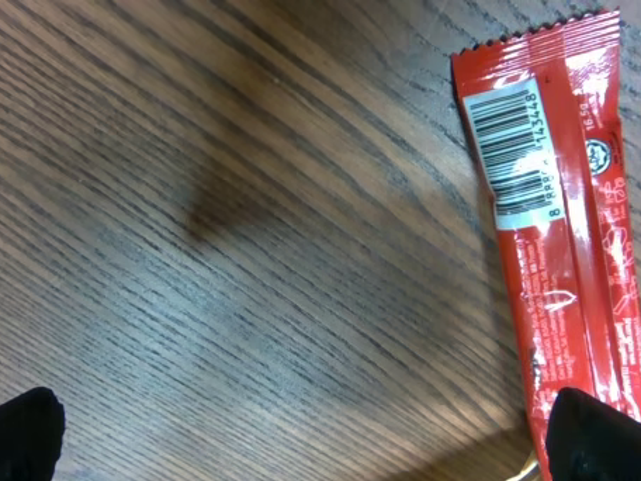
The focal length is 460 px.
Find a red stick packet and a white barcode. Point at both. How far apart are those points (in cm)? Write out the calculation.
Red stick packet: pixel (536, 99), depth ≈ 10.1 cm
White barcode: pixel (508, 118), depth ≈ 10.3 cm
Gap in the image plane ≈ 0.7 cm
Depth gap = 10.3 - 10.1 = 0.2 cm
Total distance = √(gap in the image plane² + depth gap²) = √(0.7² + 0.2²) = 0.7 cm
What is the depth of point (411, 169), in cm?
11.4
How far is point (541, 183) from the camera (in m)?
0.105
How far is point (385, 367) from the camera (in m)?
0.137
